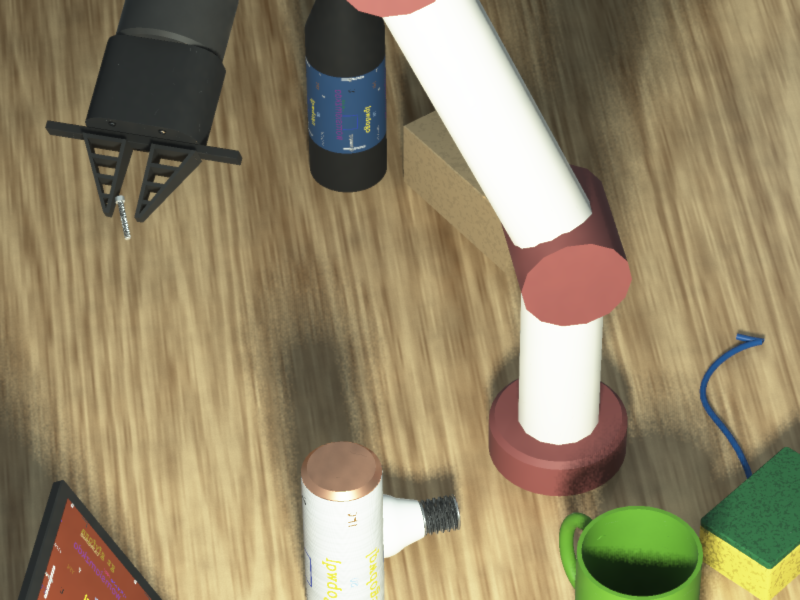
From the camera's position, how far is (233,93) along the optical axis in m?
2.66

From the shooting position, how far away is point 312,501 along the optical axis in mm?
2179

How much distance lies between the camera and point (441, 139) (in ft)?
8.30

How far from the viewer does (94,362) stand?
244.4 cm

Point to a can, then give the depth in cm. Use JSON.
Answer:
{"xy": [343, 523], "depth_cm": 218.3}

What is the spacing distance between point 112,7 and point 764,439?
27.40 inches

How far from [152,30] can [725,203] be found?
58.3 cm

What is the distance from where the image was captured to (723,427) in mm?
2385

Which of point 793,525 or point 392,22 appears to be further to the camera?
point 793,525

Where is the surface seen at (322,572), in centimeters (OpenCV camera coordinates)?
(-5.1, 18.0, 222.2)

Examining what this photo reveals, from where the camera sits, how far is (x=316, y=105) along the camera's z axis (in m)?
2.53

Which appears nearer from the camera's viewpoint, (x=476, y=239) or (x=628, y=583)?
(x=628, y=583)

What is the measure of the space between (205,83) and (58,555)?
32.0cm

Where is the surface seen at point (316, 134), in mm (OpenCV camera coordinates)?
(-63, -126, 2548)

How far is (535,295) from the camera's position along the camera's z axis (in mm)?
2211

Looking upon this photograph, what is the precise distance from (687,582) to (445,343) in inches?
14.86

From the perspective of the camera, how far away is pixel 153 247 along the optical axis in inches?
99.69

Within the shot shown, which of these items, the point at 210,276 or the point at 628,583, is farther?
the point at 210,276
